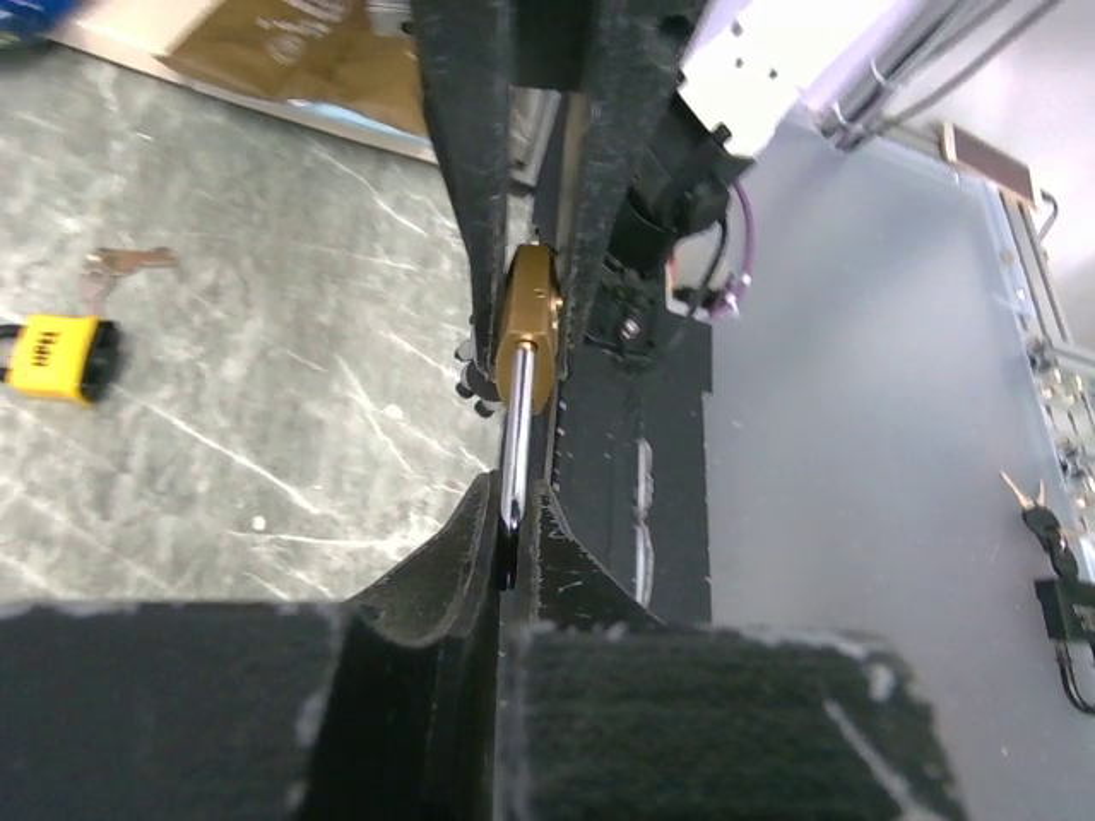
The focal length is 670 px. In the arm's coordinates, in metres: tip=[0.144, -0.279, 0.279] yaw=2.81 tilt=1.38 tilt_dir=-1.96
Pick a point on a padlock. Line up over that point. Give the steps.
Padlock: at (65, 358)
Going straight down, the gripper lands at: (392, 656)
Error right in the image ≈ -0.195 m
Error up in the image ≈ 0.136 m
Image right, in the arm's axes = (cos(yaw), sin(yaw)) = (cos(2.81), sin(2.81)) = (-0.946, 0.326)
Image up, in the arm's axes = (-sin(yaw), cos(yaw)) = (-0.326, -0.946)
Move = error right × image right + error up × image up = -0.195 × (-0.946, 0.326) + 0.136 × (-0.326, -0.946) = (0.140, -0.192) m
New position = tip + move = (0.144, -0.279) + (0.140, -0.192) = (0.284, -0.471) m
Length of the move = √(0.140² + (-0.192)²) = 0.238 m
Lined up already (within 0.02 m)? 0.238 ≥ 0.02, so no
